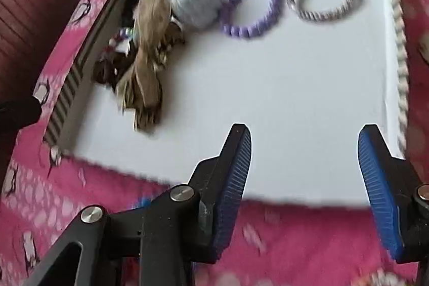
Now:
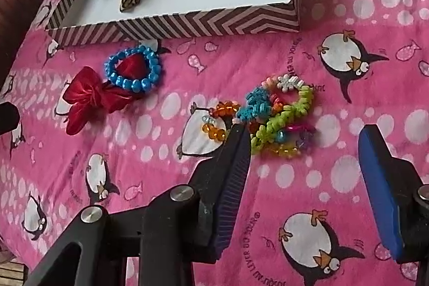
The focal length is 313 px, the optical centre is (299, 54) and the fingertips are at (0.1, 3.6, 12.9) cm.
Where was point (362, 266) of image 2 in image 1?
out of view
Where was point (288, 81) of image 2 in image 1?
[384, 279]
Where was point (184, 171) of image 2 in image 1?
out of view
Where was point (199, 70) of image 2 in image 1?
[261, 250]
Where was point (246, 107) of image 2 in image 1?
out of view
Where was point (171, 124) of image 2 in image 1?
out of view
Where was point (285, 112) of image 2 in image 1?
out of view
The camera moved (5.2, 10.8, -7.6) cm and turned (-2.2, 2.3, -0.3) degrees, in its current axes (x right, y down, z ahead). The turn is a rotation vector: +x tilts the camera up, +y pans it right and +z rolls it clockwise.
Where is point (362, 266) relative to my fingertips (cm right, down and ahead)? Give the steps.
In image 1: out of view, so can't triangulate
Estimated depth ≈ 15.3 cm
Right of the camera ≈ 3.8 cm
Down from the camera ≈ 12.7 cm
Offset = (right, down, depth) - fingertips = (3.8, 12.7, 15.3) - (0.1, 3.6, 12.9) = (3.7, 9.1, 2.4) cm
If I closed now, would that point be between the fingertips? no
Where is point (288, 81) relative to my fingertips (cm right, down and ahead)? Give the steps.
In image 1: (384, 279)
Lens distortion: too large to triangulate
Estimated depth ≈ 22.4 cm
Right of the camera = (x - centre x) · depth / focal length = (288 - 299) · 22.4 / 313 = -0.8 cm
Down from the camera = (y - centre y) · depth / focal length = (81 - 54) · 22.4 / 313 = 1.9 cm
Offset = (right, down, depth) - fingertips = (-0.8, 1.9, 22.4) - (0.1, 3.6, 12.9) = (-0.9, -1.7, 9.5) cm
If I closed now, would that point be between the fingertips? no
